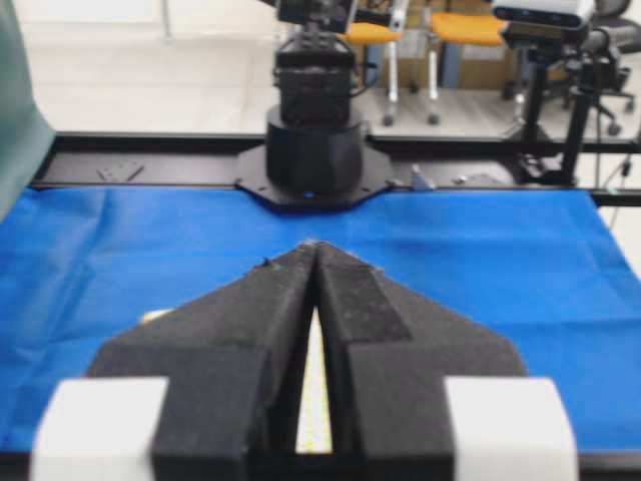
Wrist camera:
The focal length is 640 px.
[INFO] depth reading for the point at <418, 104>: 349.2 centimeters.
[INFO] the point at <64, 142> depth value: 91.8 centimeters.
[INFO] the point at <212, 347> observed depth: 9.2 centimeters.
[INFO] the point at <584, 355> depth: 55.6 centimeters.
